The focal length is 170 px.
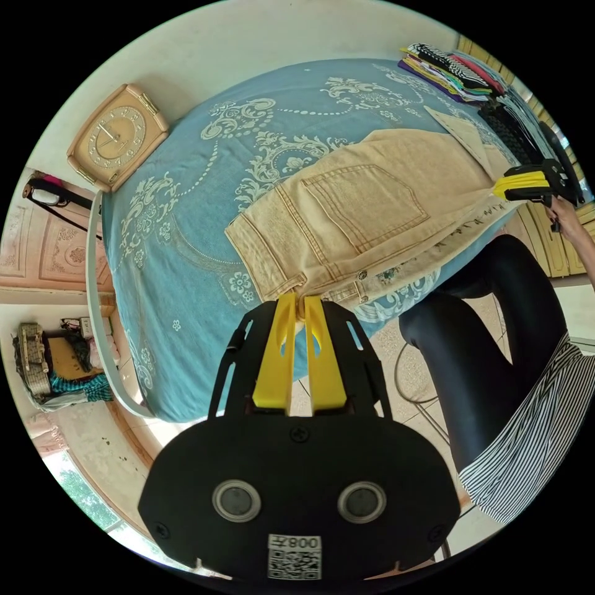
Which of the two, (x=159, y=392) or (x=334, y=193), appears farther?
(x=159, y=392)

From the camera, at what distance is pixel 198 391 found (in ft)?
1.206

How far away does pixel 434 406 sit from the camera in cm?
91.9

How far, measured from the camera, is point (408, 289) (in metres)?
0.308

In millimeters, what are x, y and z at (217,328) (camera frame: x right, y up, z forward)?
(-184, -60, 363)

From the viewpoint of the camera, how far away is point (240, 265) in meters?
0.359

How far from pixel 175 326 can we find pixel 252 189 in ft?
1.298

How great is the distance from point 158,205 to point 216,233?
0.314m

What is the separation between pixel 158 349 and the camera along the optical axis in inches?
15.16

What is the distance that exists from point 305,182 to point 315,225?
0.347 ft

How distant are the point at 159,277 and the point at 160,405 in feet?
1.311

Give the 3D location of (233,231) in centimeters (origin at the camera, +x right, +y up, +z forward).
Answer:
(-14.1, 15.2, 34.5)

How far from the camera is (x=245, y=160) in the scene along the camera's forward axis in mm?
369

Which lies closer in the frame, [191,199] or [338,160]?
[338,160]

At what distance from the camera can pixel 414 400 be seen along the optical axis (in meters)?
0.955

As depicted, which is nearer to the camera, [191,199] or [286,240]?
[286,240]

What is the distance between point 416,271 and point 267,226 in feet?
0.991

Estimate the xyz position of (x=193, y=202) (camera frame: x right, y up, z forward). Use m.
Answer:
(-0.294, 0.275, 0.386)

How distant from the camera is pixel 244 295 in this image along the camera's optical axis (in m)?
0.356

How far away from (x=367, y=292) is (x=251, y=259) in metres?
0.230

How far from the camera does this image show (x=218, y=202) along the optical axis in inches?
14.74
